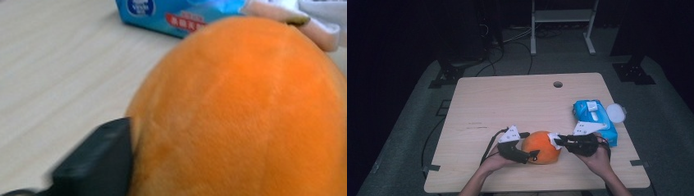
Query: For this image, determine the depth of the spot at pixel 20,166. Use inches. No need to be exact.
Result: Roughly 8 in.
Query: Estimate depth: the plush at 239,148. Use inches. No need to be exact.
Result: Estimated at 3 in.
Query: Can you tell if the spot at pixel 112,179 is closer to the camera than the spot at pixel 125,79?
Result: yep
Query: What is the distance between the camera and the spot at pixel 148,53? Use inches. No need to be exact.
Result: Somewhere near 12 in.
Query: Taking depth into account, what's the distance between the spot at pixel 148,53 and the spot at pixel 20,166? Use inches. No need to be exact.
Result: Roughly 6 in.
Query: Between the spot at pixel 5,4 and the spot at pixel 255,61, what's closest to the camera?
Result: The spot at pixel 255,61, it seems.
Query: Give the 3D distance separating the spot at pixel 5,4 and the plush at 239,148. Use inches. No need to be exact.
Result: Around 16 in, point to point.
